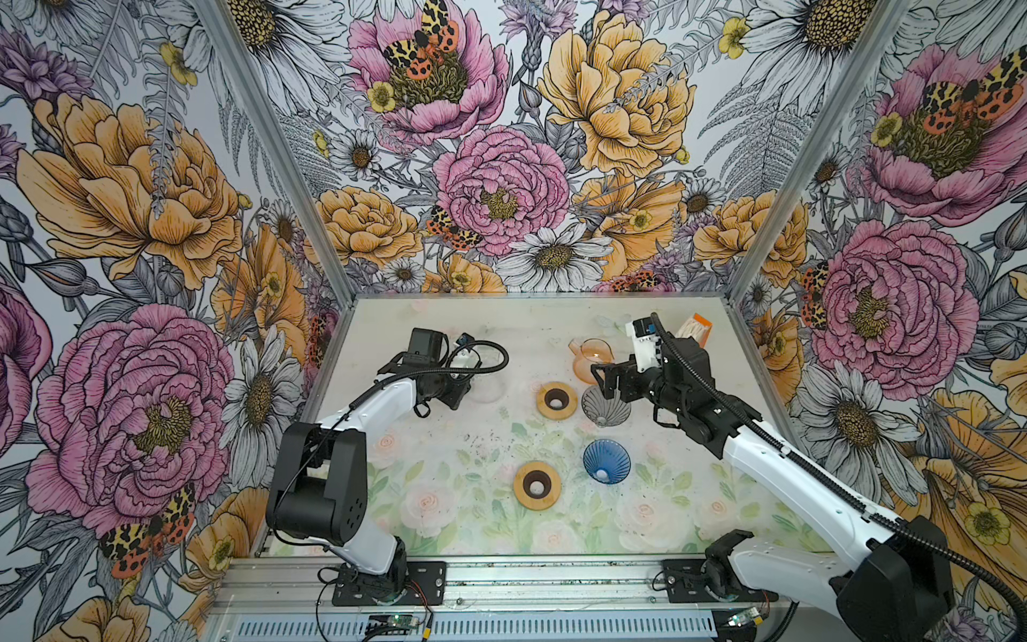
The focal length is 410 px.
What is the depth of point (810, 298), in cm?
95.9
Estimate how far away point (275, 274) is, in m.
0.92
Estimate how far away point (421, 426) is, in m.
0.97
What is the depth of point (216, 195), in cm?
74.6
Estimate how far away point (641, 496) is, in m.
0.86
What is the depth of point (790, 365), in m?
1.03
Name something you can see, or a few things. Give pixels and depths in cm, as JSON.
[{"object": "blue ribbed dripper", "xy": [608, 463], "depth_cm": 87.0}]
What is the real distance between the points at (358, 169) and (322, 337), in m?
0.47
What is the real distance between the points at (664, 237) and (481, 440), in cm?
73.2
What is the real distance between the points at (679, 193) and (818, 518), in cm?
79.9
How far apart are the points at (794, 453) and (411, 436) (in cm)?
75.4
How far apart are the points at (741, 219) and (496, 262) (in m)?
0.68
